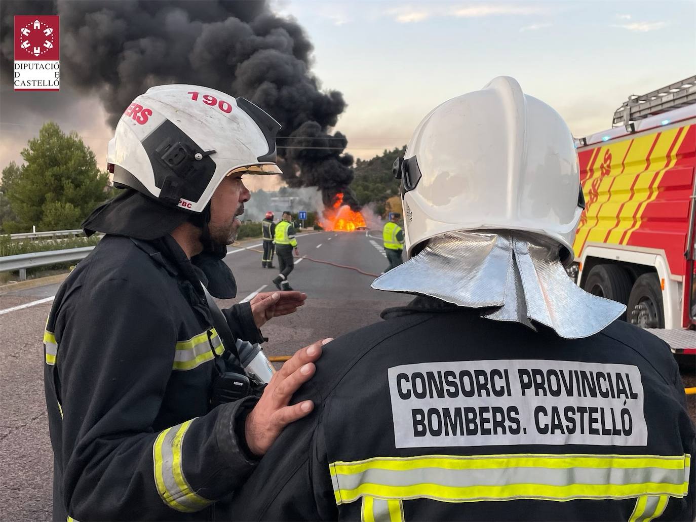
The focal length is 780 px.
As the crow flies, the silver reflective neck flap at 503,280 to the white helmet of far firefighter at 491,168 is 15.6cm.
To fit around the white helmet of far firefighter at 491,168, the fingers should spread 22.4cm.
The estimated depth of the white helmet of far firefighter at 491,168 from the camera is 92.3cm.
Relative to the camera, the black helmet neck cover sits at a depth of 119.2cm.
